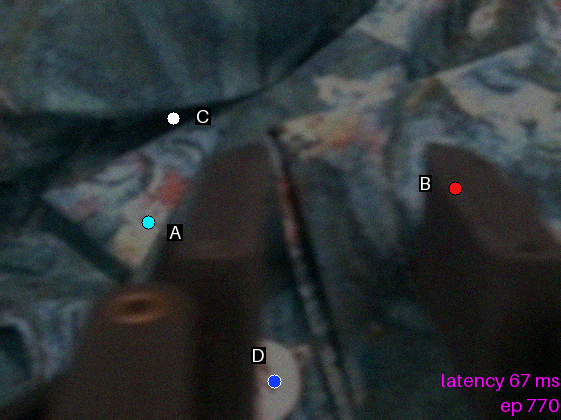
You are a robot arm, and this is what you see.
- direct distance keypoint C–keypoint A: 3.2 cm
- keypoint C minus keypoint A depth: 2.4 cm
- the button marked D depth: 10.0 cm
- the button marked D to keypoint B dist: 3.9 cm
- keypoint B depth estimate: 8.6 cm
